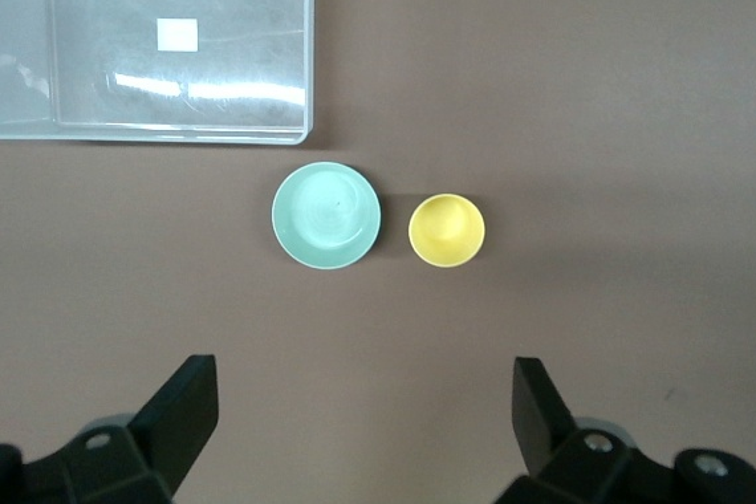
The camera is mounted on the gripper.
### Is the mint-green bowl seen at (326, 207) or the yellow cup bigger in real life?
mint-green bowl

### To reach the white label, which way would the yellow cup need to slide across the image, right or left?
left

### To bring the mint-green bowl seen at (326, 207) to the yellow cup, should the robot move it toward the left or the right side of the image?
right

### To reach the white label in this image, which way should the yellow cup go vertically?
up

